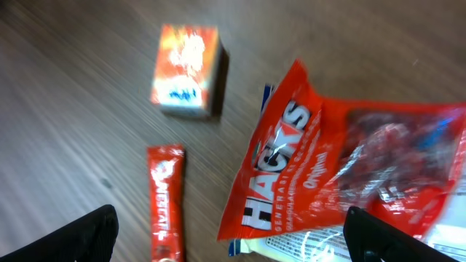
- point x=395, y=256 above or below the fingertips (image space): below
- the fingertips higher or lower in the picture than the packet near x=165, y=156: lower
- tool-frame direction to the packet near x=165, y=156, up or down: down
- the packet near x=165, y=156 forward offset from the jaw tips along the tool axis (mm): 112
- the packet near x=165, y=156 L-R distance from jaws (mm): left by 59
